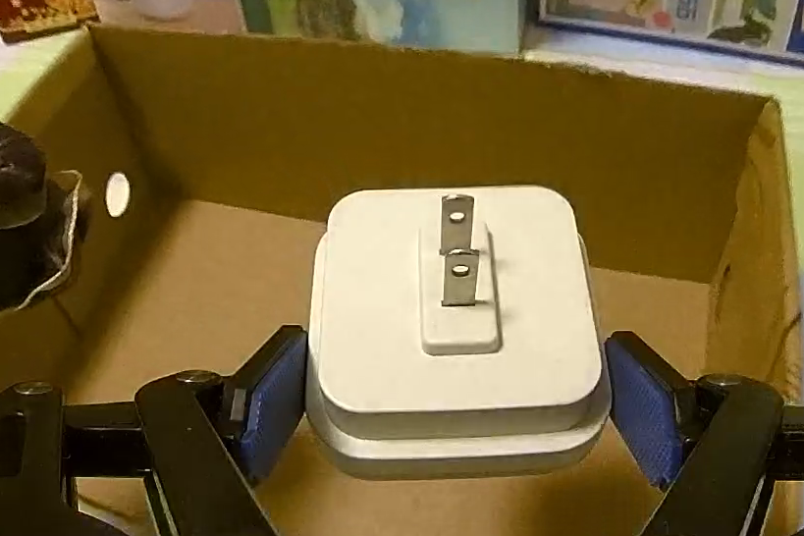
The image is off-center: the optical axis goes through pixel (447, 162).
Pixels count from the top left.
Input: Estimate the camera-relative 3D coordinates of the white plug adapter. Units: cm. Axes: x forward, y right, z down.
Output: [12.5, -0.1, 2.8]
